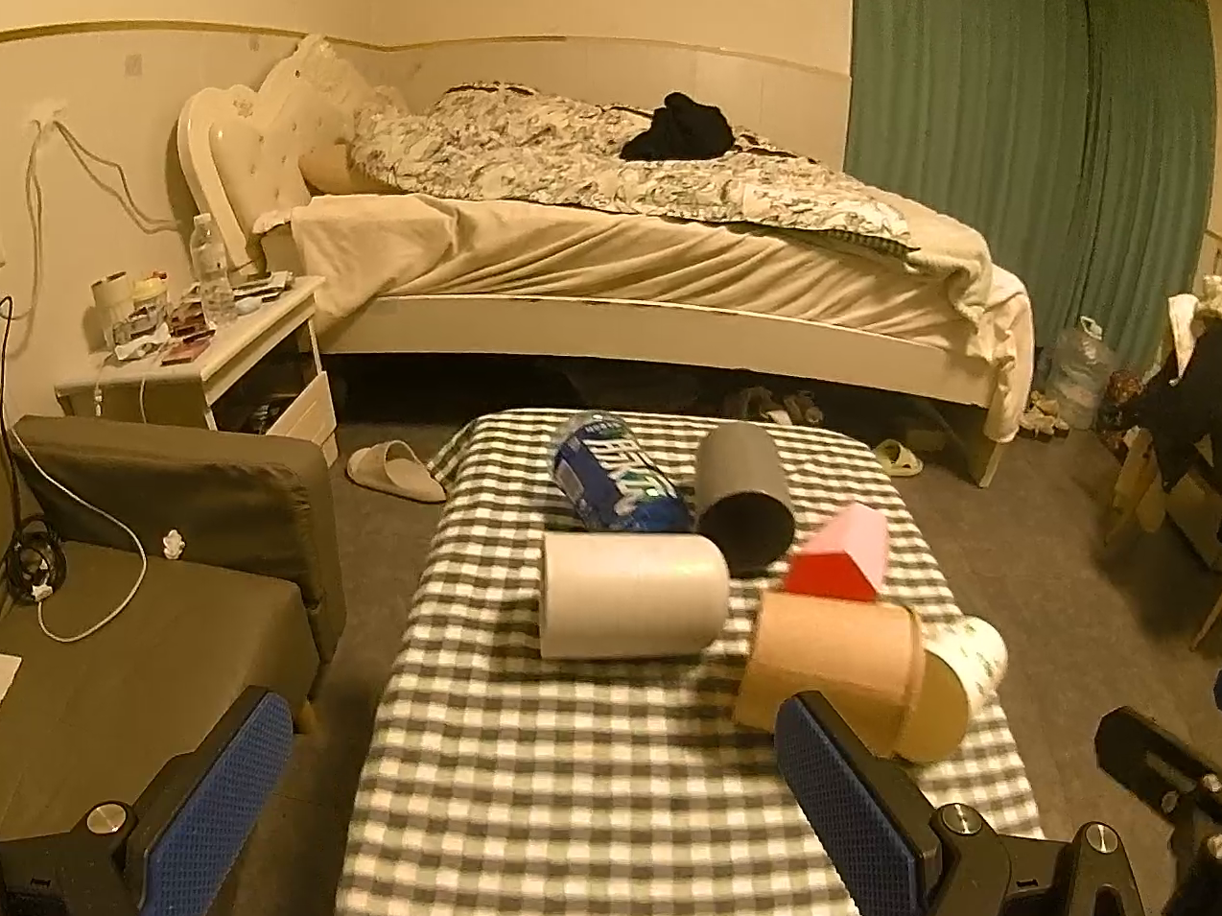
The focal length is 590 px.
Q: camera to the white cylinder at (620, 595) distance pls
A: 304 mm
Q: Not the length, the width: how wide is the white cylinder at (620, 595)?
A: 69 mm
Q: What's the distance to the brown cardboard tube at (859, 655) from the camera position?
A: 248 mm
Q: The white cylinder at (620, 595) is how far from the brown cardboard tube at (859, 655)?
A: 128 mm
